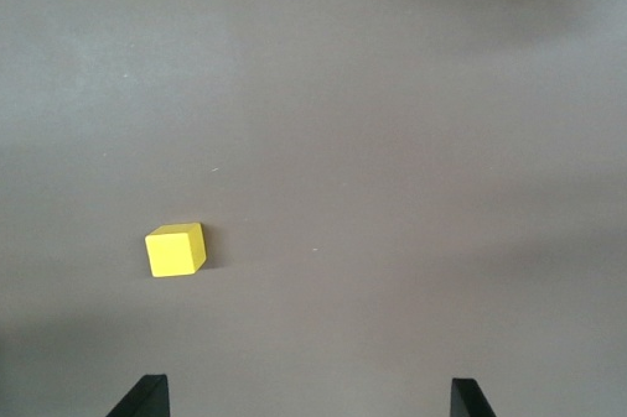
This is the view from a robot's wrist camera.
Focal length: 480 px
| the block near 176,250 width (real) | 6.8 cm |
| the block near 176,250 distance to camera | 53.6 cm |
